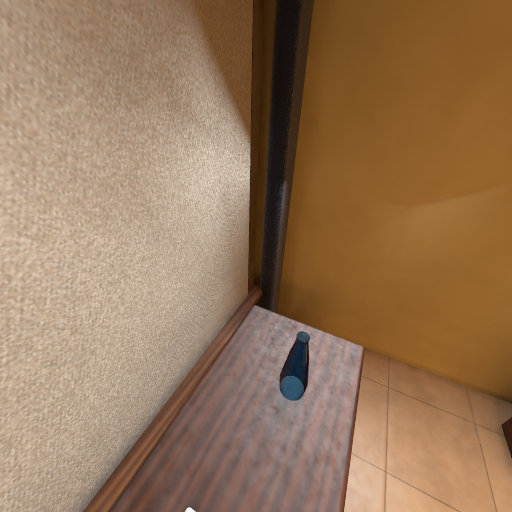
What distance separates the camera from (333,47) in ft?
4.02

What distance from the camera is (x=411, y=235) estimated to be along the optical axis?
149.8 cm

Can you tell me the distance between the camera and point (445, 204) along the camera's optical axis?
1342mm

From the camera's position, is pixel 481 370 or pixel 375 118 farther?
pixel 481 370

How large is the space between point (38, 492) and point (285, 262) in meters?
1.73

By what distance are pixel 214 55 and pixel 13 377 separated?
1.12 metres

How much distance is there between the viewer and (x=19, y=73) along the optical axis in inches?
17.06

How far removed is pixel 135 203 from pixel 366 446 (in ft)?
6.23

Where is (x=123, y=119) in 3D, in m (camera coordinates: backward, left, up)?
(-0.625, 0.345, 0.355)

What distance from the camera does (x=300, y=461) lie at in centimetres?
76.9

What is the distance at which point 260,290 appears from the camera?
1.90 metres

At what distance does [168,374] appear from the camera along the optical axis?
1.15m

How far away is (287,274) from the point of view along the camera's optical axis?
2.10 meters

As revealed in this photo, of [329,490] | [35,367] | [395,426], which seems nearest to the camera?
[35,367]

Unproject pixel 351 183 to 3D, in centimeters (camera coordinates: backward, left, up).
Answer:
(-150.4, -59.9, 45.4)

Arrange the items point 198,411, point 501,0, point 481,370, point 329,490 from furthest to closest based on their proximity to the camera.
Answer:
point 481,370 > point 501,0 > point 198,411 > point 329,490

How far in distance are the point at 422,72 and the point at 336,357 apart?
138.6 centimetres

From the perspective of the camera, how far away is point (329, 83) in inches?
51.36

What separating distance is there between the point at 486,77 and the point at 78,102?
1557 mm

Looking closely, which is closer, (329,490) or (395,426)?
(329,490)

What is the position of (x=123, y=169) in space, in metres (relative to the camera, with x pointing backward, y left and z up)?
(-0.662, 0.366, 0.239)

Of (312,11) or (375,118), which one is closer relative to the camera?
(312,11)

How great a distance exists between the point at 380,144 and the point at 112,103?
1.31 meters
